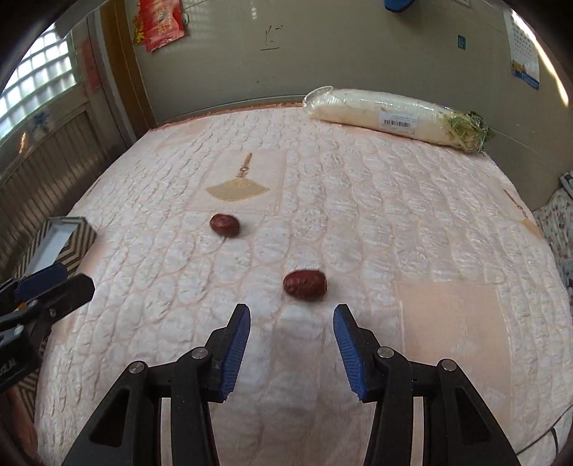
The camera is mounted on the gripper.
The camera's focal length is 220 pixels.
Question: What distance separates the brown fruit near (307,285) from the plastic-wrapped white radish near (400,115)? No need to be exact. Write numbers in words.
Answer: three hundred millimetres

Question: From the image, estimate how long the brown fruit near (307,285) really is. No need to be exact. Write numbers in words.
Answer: twenty-seven millimetres

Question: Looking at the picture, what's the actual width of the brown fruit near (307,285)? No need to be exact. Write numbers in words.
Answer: nineteen millimetres

